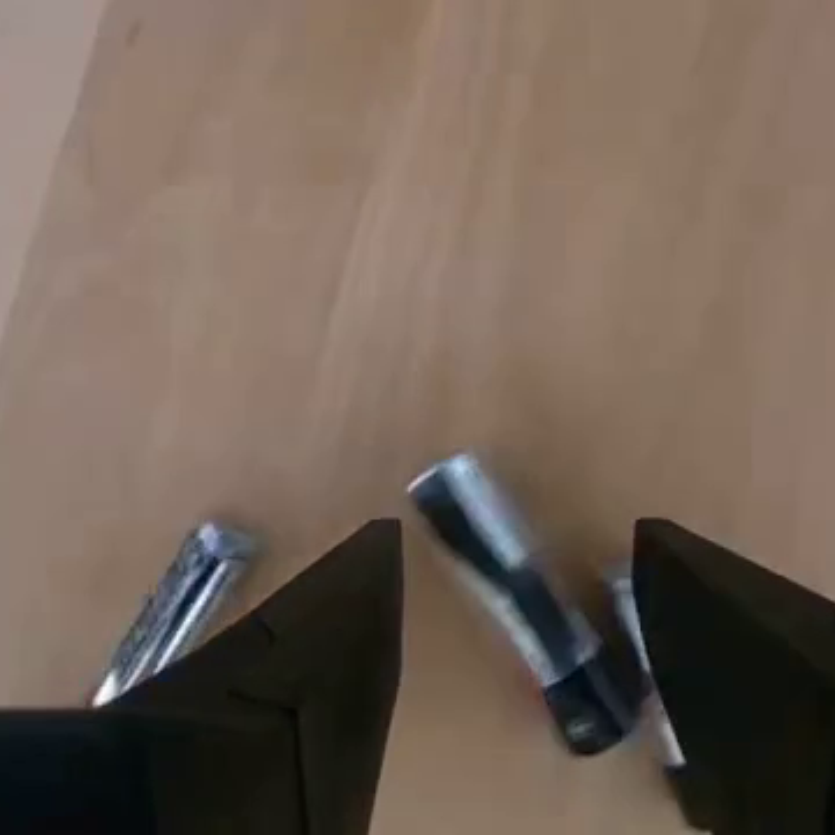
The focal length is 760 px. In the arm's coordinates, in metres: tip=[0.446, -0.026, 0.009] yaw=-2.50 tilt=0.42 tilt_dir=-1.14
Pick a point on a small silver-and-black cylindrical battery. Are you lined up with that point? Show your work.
Small silver-and-black cylindrical battery: pixel (511, 606)
Spot straight below the gripper: (530, 556)
Gap right in the picture ≈ -0.003 m
Gap up in the picture ≈ -0.008 m
Picture right, in the arm's axes = (cos(yaw), sin(yaw)) = (cos(-2.50), sin(-2.50)) = (-0.801, -0.598)
Picture up, in the arm's axes = (-sin(yaw), cos(yaw)) = (0.598, -0.801)
Move = gap right × picture right + gap up × picture up = -0.003 × (-0.801, -0.598) + (-0.008) × (0.598, -0.801) = (-0.002, 0.008) m
New position = tip + move = (0.446, -0.026) + (-0.002, 0.008) = (0.444, -0.018) m
Distance to move = √((-0.002)² + 0.008²) = 0.008 m
Lined up (within 0.02 m)? 0.008 < 0.02, so yes
